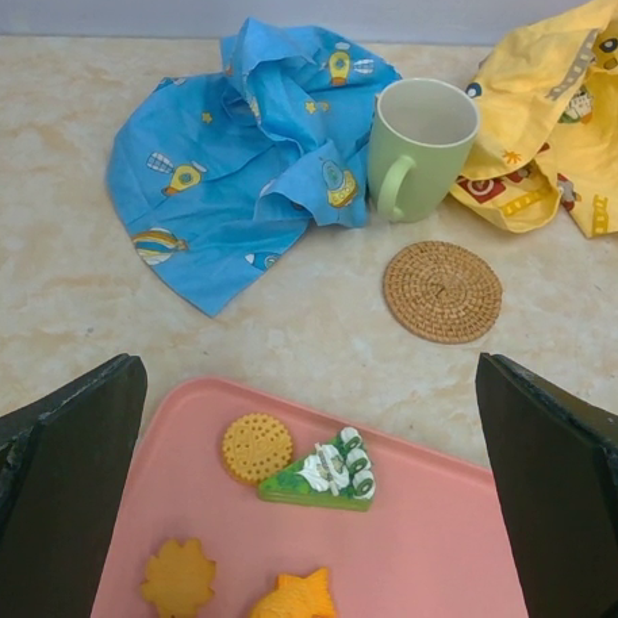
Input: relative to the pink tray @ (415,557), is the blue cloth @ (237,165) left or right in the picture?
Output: left
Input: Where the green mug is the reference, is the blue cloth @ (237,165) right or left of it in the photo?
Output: left
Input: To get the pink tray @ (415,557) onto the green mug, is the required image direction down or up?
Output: up
